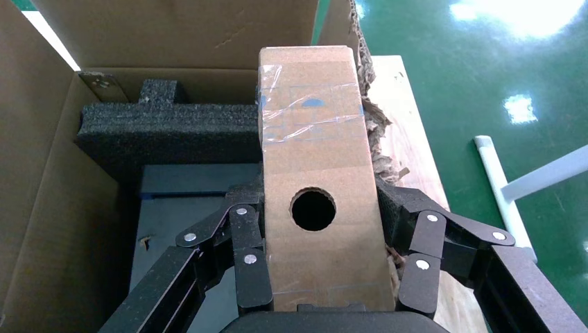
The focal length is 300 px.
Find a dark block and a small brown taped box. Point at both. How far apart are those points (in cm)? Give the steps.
Dark block: pixel (156, 131), depth: about 34.3 cm
Small brown taped box: pixel (327, 263), depth: about 12.0 cm
Offset across the image: about 19.0 cm
Depth offset = 34.3 - 12.0 = 22.3 cm
Straight-line distance = sqrt(offset across the image^2 + depth offset^2) = sqrt(19.0^2 + 22.3^2) = 29.3 cm
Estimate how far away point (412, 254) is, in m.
0.090
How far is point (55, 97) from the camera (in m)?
0.313
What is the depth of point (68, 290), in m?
0.320
